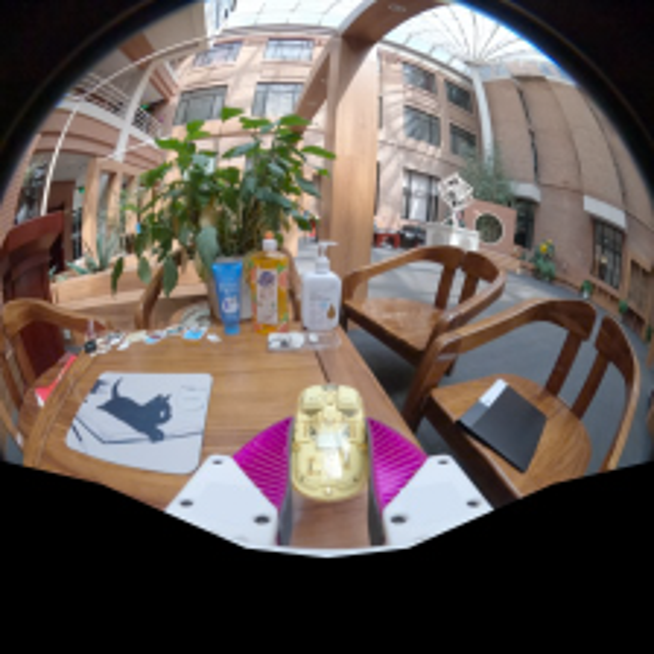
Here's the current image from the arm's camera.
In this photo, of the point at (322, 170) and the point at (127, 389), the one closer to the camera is the point at (127, 389).
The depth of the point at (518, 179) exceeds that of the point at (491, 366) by 3334 mm.
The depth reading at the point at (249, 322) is 617 mm.
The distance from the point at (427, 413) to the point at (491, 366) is 1296 mm.
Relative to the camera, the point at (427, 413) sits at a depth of 667 mm.
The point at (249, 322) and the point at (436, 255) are 1177 mm apart.
